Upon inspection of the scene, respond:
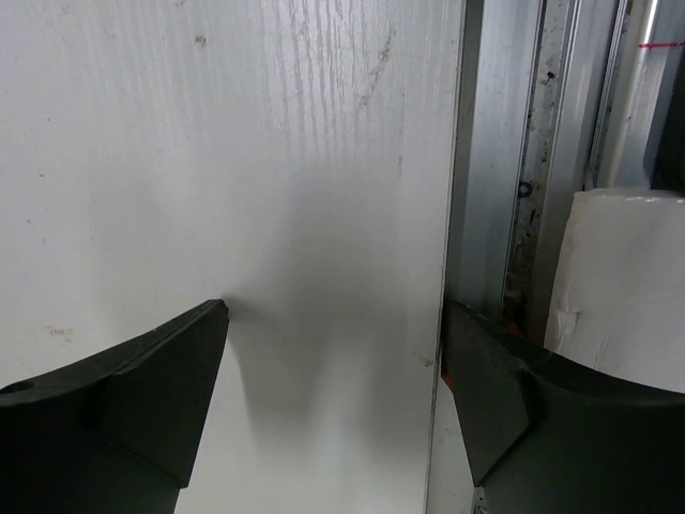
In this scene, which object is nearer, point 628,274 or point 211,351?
point 628,274

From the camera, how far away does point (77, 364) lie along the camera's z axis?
0.09 meters

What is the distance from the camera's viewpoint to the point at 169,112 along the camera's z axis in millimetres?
128

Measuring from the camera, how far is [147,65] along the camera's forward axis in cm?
12.4

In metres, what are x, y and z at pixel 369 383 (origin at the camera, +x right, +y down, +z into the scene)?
(0.009, 0.043, 0.149)

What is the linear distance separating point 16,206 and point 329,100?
127 mm

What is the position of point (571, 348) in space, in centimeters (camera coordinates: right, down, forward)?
(6.8, 2.6, 12.6)

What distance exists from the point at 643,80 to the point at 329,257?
0.314 feet

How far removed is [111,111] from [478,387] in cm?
13.6

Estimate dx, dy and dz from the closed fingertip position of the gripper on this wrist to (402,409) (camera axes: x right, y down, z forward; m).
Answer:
(0.026, 0.036, 0.001)

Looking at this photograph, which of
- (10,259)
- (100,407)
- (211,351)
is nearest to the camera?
(100,407)

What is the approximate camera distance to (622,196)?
10.8 cm

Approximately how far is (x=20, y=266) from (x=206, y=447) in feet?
0.35

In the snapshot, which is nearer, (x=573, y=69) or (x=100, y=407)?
(x=100, y=407)

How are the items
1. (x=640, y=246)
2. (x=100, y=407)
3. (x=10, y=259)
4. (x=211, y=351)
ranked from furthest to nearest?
(x=10, y=259) → (x=211, y=351) → (x=640, y=246) → (x=100, y=407)

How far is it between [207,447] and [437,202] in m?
0.14

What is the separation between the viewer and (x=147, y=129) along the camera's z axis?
132 mm

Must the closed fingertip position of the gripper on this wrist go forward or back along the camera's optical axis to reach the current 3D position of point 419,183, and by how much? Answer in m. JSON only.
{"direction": "back", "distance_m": 0.030}

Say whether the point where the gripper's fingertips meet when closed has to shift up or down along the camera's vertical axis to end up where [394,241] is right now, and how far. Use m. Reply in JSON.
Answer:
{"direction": "up", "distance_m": 0.023}

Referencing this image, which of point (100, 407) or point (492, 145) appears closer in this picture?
point (100, 407)

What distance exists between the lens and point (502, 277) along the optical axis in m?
0.14

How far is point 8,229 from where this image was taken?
0.524ft

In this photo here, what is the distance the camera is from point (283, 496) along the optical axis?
0.18 meters

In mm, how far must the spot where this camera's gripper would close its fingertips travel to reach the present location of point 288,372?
29

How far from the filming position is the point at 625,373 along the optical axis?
4.88 inches

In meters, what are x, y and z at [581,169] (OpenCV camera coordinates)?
(0.072, -0.028, 0.126)

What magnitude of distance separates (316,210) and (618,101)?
0.09 m
